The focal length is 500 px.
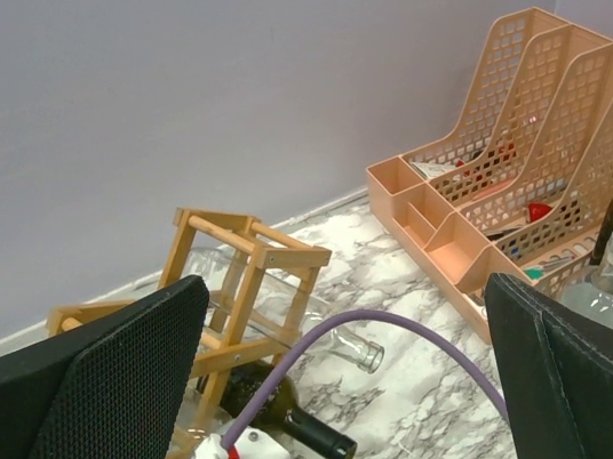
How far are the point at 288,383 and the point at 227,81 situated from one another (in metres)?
0.399

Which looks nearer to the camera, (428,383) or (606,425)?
(606,425)

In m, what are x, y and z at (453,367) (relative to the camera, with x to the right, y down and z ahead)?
(0.189, 0.177, 0.618)

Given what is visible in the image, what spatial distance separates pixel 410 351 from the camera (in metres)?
0.647

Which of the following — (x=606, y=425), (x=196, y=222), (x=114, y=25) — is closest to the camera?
(x=606, y=425)

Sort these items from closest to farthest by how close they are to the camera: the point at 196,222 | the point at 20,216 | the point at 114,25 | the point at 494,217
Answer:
the point at 196,222
the point at 114,25
the point at 20,216
the point at 494,217

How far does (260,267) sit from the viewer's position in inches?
19.08

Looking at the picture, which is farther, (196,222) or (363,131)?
(363,131)

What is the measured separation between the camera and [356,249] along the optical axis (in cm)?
79.7

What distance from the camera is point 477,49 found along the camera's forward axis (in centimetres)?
82.1

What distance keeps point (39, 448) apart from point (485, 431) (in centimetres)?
57.5

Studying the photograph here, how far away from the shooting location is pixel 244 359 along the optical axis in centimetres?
51.4

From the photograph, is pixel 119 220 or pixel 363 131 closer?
pixel 119 220

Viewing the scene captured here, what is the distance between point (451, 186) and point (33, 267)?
0.628m

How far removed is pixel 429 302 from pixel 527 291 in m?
0.600

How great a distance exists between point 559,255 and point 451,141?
0.263 meters

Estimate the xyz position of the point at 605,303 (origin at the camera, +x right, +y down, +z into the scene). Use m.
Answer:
(0.313, 0.078, 0.483)

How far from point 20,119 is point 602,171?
748 mm

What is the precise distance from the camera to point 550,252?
0.718m

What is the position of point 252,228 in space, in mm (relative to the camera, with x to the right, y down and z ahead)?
(-65, -1, 626)

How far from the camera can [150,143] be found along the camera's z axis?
2.269ft

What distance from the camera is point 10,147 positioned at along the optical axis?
62.7 cm

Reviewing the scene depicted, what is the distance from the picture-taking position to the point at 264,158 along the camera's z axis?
78.1cm
